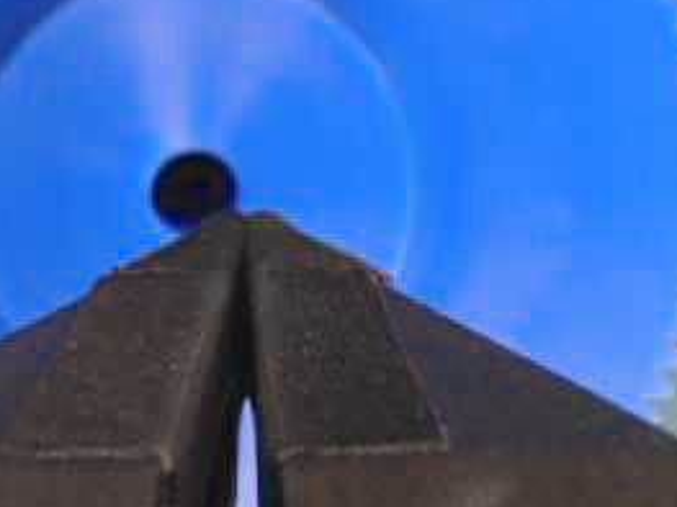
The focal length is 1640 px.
Pixel 603,155 appears at a camera distance of 0.246 m.
The range from the camera to pixel 451,238 is 0.244 m.
The camera depth at pixel 86,163 is 0.226 m.
From the viewpoint of this photo, pixel 323,106 is 0.231 m away.
The direct distance between pixel 86,163 and pixel 451,238 works out to 0.056 m.
